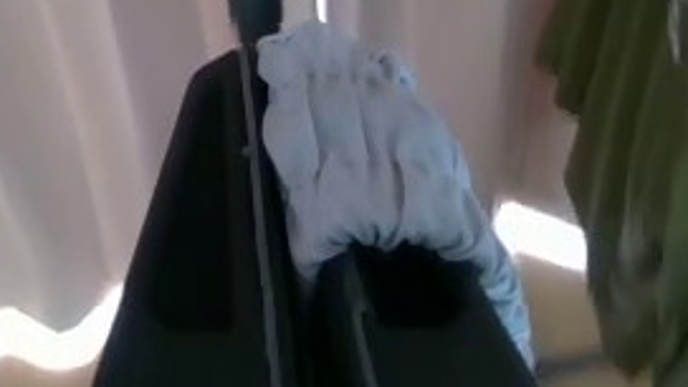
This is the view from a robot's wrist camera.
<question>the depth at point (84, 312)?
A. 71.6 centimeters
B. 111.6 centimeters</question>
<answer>B.</answer>
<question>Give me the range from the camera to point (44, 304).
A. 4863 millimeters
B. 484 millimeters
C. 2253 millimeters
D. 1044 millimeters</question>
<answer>D.</answer>
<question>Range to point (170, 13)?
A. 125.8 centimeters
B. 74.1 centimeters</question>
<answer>B.</answer>
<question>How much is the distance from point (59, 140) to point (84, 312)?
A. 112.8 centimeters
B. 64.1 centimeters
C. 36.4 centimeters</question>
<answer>C.</answer>
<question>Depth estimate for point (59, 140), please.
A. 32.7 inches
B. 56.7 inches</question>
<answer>A.</answer>
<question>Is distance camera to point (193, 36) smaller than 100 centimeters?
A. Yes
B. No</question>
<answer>A.</answer>
